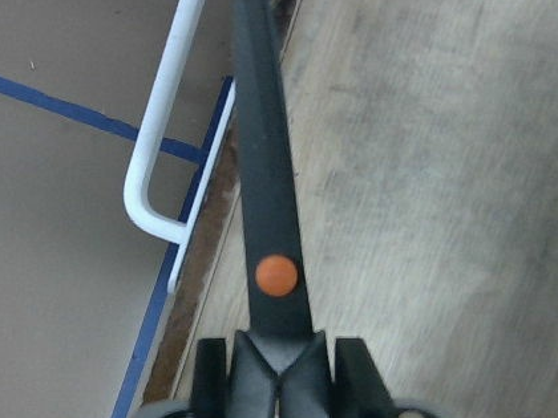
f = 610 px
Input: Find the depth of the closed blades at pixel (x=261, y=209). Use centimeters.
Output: approx. 14.2 centimeters
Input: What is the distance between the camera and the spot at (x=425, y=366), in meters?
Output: approx. 0.272 meters
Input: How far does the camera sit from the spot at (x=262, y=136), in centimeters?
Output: approx. 14.2 centimeters
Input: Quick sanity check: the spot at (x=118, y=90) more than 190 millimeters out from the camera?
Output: yes
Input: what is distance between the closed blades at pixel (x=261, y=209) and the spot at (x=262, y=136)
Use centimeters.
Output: approx. 1.7 centimeters
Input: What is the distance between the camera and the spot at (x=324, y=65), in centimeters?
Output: approx. 25.3 centimeters
